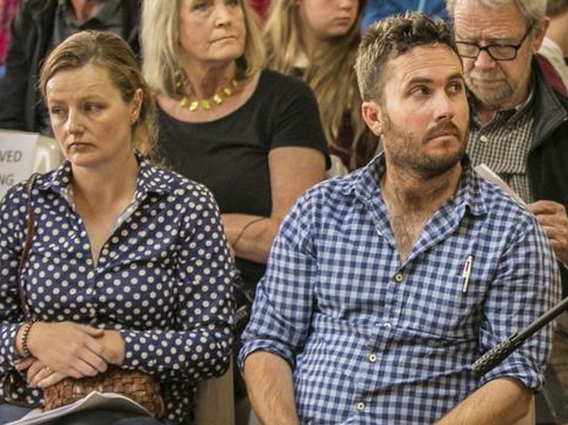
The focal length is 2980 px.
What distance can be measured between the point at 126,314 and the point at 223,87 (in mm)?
1773

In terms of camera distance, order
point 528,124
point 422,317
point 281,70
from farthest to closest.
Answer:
point 281,70
point 528,124
point 422,317

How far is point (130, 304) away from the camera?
672 centimetres

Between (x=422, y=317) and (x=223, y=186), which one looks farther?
(x=223, y=186)

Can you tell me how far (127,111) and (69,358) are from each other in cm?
77

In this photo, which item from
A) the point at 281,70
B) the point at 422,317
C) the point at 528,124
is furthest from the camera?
the point at 281,70

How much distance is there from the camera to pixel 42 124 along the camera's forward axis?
10188mm

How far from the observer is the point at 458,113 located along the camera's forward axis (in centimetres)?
628

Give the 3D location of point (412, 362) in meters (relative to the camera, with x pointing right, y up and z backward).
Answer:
(0.27, -0.31, -6.21)

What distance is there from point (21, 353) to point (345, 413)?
2.74 feet

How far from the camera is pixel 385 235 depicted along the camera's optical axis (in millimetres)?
6336

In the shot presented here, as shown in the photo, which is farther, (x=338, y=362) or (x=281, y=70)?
(x=281, y=70)

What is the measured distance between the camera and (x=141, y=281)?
672 centimetres

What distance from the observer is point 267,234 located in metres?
7.93

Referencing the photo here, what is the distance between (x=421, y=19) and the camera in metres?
6.46

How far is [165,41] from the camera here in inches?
335

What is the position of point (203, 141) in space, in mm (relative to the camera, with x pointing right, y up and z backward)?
(-223, 197, -8274)

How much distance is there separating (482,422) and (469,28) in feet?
6.57

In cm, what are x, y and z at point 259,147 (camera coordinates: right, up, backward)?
(-7, 18, -821)

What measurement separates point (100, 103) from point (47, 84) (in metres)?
0.15

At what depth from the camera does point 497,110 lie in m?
7.82

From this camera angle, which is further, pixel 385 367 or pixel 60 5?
pixel 60 5

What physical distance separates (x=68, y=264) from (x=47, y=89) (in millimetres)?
466
